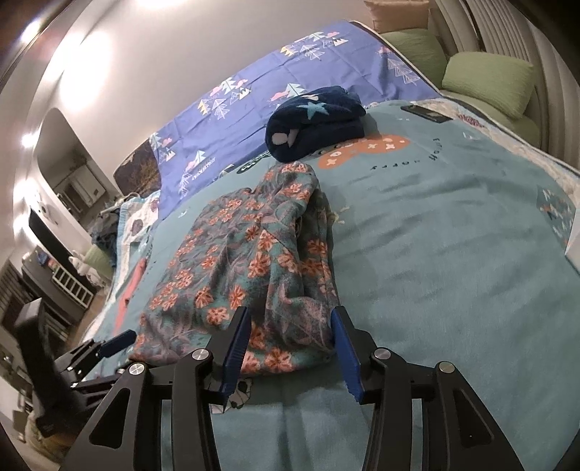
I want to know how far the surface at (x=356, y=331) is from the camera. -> 0.091 m.
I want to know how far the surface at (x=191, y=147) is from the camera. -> 1.082 m.
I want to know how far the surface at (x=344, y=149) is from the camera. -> 0.334 m.
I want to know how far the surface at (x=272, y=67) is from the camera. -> 0.894 m.
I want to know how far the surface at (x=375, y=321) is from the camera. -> 0.136 m.
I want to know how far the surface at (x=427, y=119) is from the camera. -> 0.390 m.
